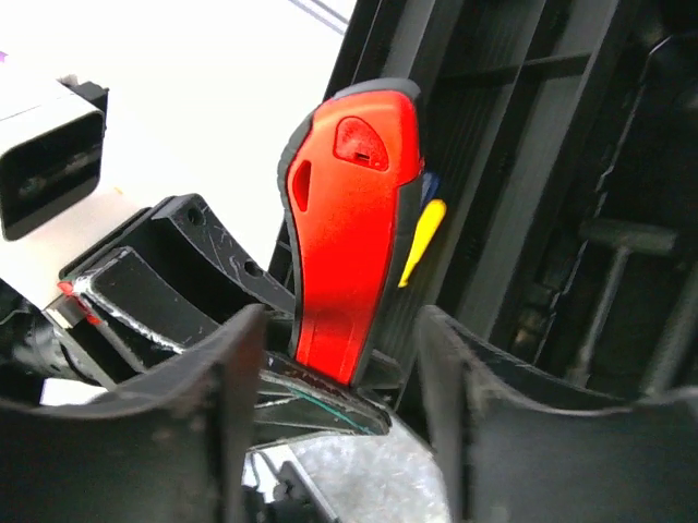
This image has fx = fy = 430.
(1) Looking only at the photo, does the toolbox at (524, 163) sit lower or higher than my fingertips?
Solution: Higher
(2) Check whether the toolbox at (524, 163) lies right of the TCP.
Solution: Yep
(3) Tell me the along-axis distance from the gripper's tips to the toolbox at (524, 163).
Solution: 0.172 meters
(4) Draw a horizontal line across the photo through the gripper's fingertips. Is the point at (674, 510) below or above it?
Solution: Below
